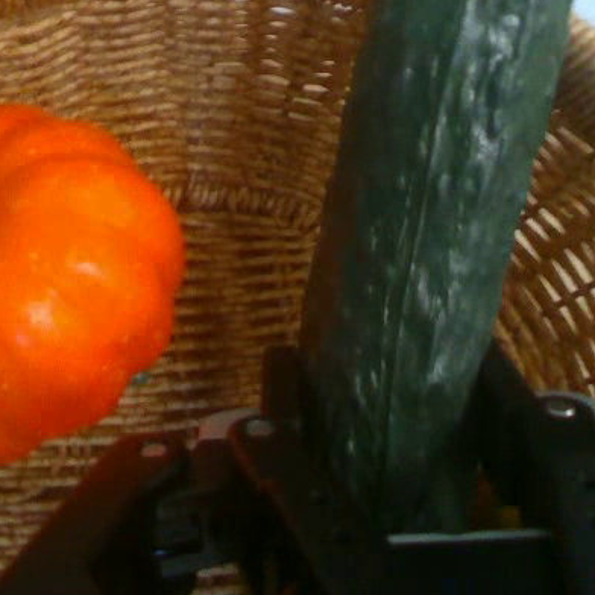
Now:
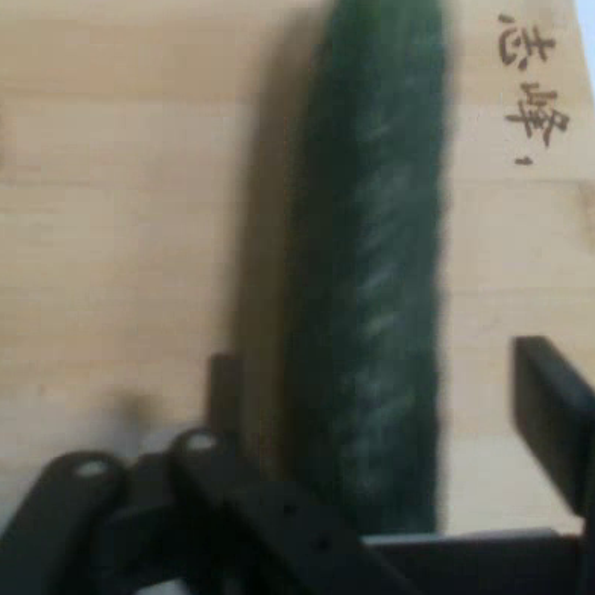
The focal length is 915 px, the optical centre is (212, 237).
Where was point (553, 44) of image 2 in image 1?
out of view
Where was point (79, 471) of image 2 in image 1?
on the gripper
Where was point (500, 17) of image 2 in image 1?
out of view
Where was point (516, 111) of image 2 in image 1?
out of view
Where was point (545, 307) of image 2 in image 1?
out of view
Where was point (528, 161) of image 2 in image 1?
out of view
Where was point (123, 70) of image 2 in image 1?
out of view
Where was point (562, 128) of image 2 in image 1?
out of view
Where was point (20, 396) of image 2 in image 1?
out of view
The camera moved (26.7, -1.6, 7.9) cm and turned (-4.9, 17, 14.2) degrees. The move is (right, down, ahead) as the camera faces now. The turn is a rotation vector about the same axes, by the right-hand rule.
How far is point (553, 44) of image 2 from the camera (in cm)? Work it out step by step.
Same point in image 1: out of view, so can't triangulate
Depth by eye: about 28.4 cm
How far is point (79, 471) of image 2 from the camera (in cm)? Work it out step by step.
Same point in image 1: it moves with the camera, so can't triangulate
Depth by eye: about 13.0 cm
